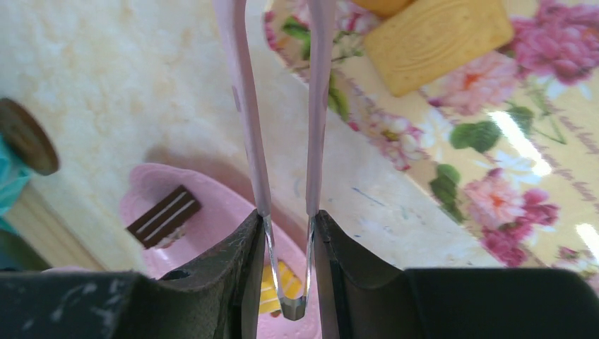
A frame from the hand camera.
farther from camera: the chocolate wafer near (164, 215) or the tan biscuit near (438, 34)? -> the chocolate wafer
Depth to the spot at (67, 42), please. -> 27.7cm
Which one is deeper in the image, the spot at (16, 224) or the spot at (282, 267)? -> the spot at (16, 224)
How much distance separates the camera from the spot at (292, 37)? -> 17.2cm
How far is the tan biscuit near (438, 34) to the chocolate wafer near (164, 215)? -> 27.1cm
